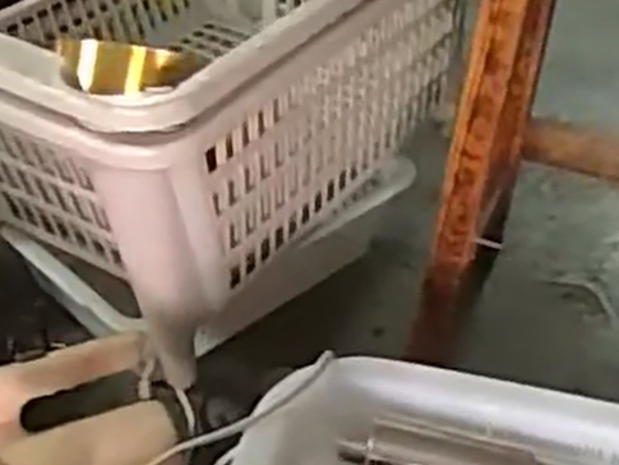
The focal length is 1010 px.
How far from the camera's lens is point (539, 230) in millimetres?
1069

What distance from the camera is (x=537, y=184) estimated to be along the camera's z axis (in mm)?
1139

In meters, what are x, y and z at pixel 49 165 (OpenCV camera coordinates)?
(-0.197, -0.051, 0.753)

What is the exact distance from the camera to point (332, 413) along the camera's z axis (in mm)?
614

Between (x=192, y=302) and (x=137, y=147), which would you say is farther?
(x=192, y=302)

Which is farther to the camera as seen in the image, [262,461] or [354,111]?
[354,111]

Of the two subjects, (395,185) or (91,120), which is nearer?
(91,120)

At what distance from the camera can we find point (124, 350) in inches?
29.69

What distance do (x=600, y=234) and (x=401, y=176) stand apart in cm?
23.9

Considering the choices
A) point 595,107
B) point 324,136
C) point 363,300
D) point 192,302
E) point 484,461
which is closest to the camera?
point 484,461

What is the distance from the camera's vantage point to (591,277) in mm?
1003

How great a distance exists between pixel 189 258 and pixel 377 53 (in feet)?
0.874

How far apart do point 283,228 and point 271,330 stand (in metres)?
0.146

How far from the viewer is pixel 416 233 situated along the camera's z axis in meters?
1.085

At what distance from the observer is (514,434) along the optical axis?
609 millimetres

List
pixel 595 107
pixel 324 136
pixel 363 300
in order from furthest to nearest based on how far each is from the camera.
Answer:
pixel 595 107 → pixel 363 300 → pixel 324 136

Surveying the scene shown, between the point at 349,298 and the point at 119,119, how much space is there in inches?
15.67

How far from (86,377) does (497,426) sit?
0.308 m

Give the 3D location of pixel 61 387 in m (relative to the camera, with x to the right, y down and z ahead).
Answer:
(-0.183, 0.115, 0.742)

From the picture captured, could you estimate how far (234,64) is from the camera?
658mm

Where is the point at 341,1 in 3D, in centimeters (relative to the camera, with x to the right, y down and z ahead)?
(2.4, -17.6, 76.9)

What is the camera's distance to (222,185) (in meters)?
0.723

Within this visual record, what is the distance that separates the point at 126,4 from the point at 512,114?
43.4 cm
